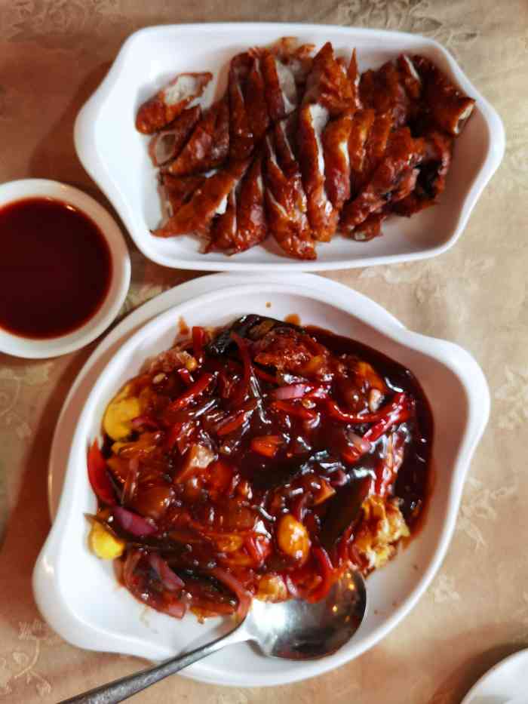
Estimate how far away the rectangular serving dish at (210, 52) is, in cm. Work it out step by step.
Edge pixels: (74, 146), (504, 146)
True size ≈ 25.7 cm
Apparent size = 504 - 74 = 430 px
Focal length ≈ 550 px
Distance from the camera = focal length * true size / apparent size = 550 * 25.7 / 430 = 32.9 cm
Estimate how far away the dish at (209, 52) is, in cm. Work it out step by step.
Edge pixels: (73, 141), (504, 141)
True size ≈ 25.8 cm
Apparent size = 504 - 73 = 431 px
Distance from the camera = focal length * true size / apparent size = 550 * 25.8 / 431 = 32.9 cm
